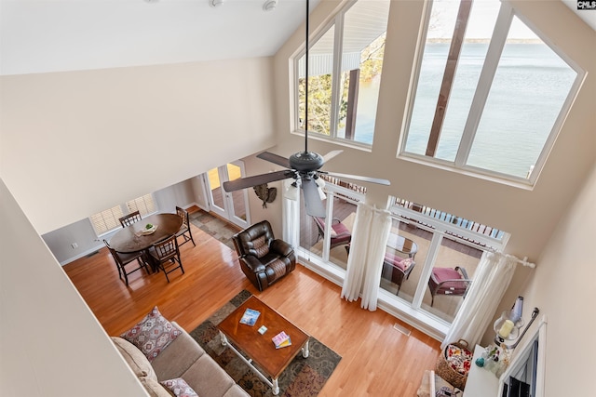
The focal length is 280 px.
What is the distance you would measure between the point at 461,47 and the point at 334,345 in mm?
4455

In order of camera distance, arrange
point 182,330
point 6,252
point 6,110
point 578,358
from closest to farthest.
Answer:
point 6,252
point 578,358
point 6,110
point 182,330

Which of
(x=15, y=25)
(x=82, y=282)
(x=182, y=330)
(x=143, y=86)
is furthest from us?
(x=82, y=282)

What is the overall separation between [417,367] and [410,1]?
4.94 metres

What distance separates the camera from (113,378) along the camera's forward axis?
0.50 m

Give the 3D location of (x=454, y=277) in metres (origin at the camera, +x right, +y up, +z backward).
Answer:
(2.48, -1.25, -4.39)

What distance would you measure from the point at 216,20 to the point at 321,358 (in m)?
4.74

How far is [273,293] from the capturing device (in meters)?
5.39

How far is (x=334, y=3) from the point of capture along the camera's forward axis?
3797mm

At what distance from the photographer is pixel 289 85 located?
15.3 feet

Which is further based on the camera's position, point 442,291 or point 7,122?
point 442,291

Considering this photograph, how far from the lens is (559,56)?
8.96 feet

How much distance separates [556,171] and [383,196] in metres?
1.97

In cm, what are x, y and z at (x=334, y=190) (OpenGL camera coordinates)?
(67, 15, -505)

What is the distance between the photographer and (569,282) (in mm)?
2156

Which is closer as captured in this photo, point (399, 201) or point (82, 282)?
point (399, 201)

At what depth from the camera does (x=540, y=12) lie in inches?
104

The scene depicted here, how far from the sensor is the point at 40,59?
249cm

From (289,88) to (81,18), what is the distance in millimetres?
2949

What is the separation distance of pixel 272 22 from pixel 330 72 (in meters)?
1.12

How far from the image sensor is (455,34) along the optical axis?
3.16 m

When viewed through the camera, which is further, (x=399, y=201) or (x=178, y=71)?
(x=399, y=201)

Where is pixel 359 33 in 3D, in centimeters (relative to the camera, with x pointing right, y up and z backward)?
(87, 232, -392)
